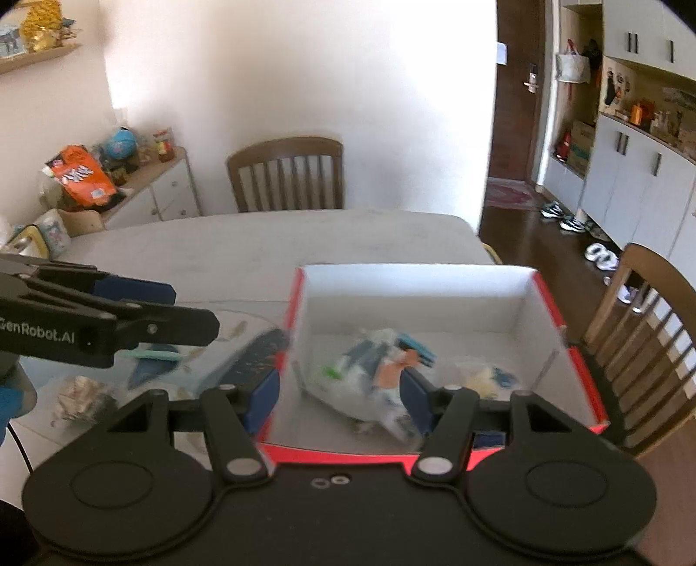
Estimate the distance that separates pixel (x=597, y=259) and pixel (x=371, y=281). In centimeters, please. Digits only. 219.7
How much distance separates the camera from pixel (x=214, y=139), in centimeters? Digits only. 118.4
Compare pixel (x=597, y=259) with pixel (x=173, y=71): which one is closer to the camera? pixel (x=173, y=71)
